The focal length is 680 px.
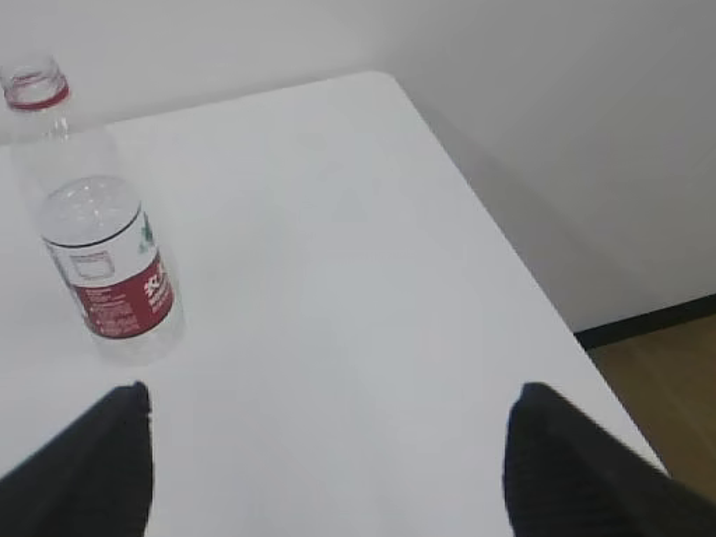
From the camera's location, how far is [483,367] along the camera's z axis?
1.577 feet

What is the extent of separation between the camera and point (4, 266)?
1.798 feet

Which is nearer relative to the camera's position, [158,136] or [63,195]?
[63,195]

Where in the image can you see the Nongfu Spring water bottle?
(98, 227)

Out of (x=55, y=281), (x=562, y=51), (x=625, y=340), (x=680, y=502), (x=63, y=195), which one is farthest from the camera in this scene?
(x=625, y=340)

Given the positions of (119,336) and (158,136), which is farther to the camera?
(158,136)

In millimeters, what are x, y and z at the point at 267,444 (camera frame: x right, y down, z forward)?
(-58, 113, 440)

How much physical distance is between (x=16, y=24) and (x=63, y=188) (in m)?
0.31

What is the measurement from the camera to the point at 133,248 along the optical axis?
16.22 inches

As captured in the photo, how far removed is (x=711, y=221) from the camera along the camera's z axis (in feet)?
3.81

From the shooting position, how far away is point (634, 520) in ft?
0.26

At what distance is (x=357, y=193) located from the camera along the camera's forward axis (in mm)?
607

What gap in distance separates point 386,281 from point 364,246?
0.04 metres

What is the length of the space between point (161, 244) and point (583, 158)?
0.62 metres

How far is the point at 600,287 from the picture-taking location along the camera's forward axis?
1.22 meters

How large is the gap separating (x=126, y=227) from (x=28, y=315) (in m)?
0.17

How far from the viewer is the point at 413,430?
0.45 metres

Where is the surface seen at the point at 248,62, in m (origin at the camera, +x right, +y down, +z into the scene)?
(-0.112, -0.211, 0.697)
